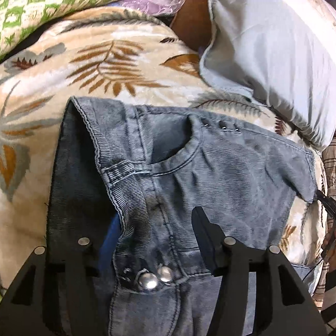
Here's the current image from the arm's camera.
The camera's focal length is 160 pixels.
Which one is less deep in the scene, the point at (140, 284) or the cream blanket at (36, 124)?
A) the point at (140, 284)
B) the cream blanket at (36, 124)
A
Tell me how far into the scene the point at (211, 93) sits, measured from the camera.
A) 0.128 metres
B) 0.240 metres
B
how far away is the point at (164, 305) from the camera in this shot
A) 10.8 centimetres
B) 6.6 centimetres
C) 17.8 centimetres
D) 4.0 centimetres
A
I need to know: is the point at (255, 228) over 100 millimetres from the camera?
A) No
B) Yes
B
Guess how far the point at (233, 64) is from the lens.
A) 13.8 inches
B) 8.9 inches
B
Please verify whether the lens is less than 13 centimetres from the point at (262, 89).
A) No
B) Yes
A
